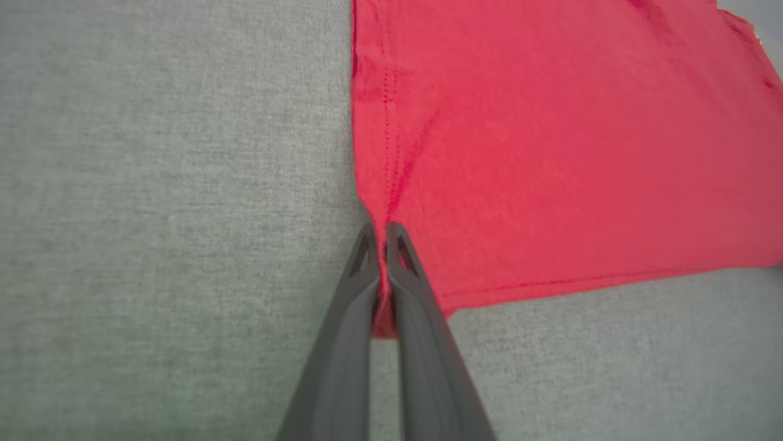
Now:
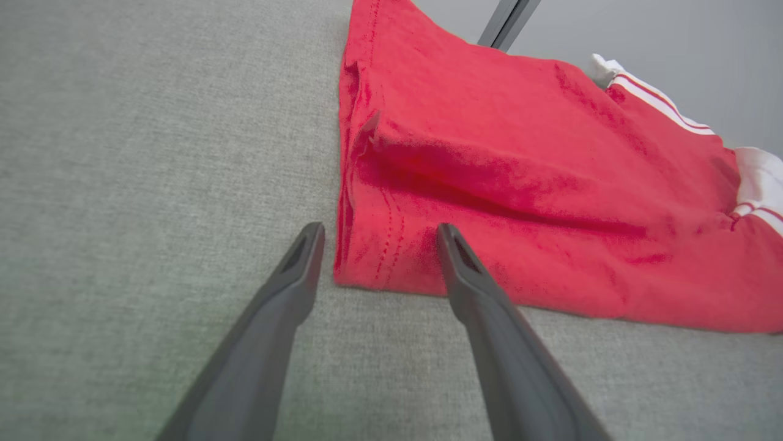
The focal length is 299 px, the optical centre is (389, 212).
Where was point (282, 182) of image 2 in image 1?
[307, 14]
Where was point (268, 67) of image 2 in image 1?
out of view
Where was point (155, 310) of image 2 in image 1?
[227, 107]
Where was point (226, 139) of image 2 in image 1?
out of view
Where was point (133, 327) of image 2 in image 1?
[213, 118]
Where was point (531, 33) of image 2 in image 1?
out of view
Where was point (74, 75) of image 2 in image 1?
out of view
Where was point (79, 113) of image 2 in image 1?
out of view
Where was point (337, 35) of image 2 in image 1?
out of view
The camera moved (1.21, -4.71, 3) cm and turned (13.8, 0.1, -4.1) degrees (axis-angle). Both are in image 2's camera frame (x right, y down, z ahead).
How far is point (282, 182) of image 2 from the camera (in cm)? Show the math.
In image 1: (307, 14)
Lens distortion: small
Without the rotation = (307, 14) rotated by (-13.8, -0.1, 4.1) degrees = (326, 100)
Disparity in y = 100 − 182 = -82 px
Pixels from centre = 100 − 212 = -112 px
Depth = (focal length × move down − pixels from centre × move ahead) ÷ disparity = (299 × (-4.71) − (-112) × 3) ÷ (-82) = (-1408.29 − (-336)) ÷ (-82) = -1072.29 ÷ (-82) = 13.1 cm
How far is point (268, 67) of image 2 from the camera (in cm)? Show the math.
In image 1: out of view, so can't triangulate
Estimated depth ≈ 16.2 cm
